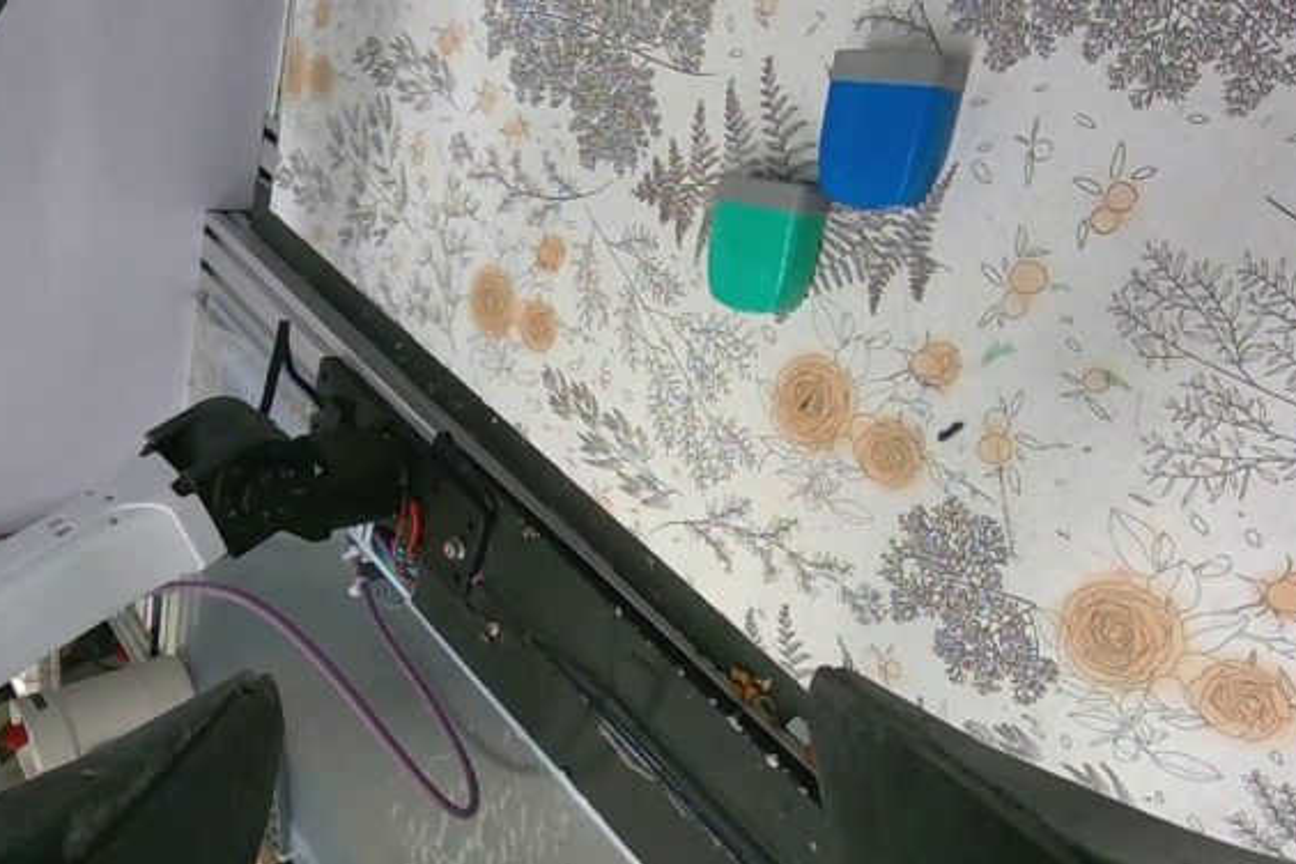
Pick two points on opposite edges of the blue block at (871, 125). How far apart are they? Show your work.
Physical span: about 4.3 cm
Endpoints: (826, 118), (949, 138)
Span in pixels = sqrt((949 - 826)^2 + (138 - 118)^2) = 125 px
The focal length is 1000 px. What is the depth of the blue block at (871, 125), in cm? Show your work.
Depth = focal length * physical span / span in pixels = 1000 * 4.3 / 125 = 34.4 cm
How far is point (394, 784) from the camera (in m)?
0.754
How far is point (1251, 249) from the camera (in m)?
0.295
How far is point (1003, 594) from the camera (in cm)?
37.3
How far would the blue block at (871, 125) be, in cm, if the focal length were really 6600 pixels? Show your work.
Depth = focal length * physical span / span in pixels = 6600 * 4.3 / 125 = 227.0 cm
